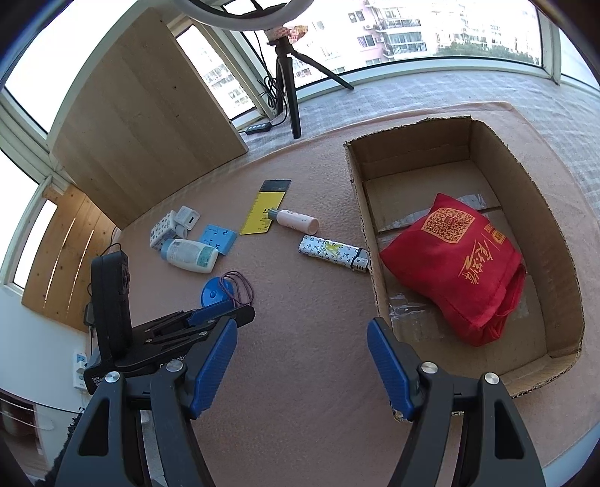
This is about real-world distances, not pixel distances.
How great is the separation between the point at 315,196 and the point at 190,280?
8.93 inches

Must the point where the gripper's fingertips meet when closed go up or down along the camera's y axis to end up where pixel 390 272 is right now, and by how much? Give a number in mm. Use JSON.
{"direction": "up", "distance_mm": 25}

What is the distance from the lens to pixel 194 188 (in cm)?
46.1

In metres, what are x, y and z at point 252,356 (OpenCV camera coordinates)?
(-0.054, 0.105, 0.237)

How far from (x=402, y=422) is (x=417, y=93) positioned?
1.653 ft

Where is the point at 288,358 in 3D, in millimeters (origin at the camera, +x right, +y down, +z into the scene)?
(-13, 99, 219)

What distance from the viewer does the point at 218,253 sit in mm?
314

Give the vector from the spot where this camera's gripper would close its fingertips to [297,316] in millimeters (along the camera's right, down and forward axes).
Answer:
(-5, 22, 106)

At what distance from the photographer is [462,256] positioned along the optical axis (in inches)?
5.43

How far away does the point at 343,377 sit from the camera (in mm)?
190

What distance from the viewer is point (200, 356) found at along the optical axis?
0.081m

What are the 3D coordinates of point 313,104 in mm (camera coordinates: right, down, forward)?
(27, -338, 420)

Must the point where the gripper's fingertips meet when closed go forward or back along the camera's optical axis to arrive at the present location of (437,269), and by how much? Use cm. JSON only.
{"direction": "forward", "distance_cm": 2.3}

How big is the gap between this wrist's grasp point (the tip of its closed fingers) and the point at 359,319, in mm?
97

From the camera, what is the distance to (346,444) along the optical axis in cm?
15.8

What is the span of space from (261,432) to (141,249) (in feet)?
1.615

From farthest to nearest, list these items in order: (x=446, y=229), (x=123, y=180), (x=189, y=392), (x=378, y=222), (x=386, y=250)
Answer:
(x=123, y=180)
(x=378, y=222)
(x=386, y=250)
(x=446, y=229)
(x=189, y=392)

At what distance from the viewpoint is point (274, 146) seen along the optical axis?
1.290ft

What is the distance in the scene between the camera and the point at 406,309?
7.42 inches

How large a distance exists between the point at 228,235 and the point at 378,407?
0.939 feet

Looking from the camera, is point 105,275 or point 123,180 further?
point 123,180

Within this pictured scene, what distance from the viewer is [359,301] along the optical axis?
215 millimetres

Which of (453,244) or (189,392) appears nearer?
(189,392)

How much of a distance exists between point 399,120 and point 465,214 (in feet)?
0.770

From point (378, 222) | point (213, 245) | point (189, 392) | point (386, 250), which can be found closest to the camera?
point (189, 392)

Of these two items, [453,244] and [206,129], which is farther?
[206,129]

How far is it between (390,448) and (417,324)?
0.383 ft
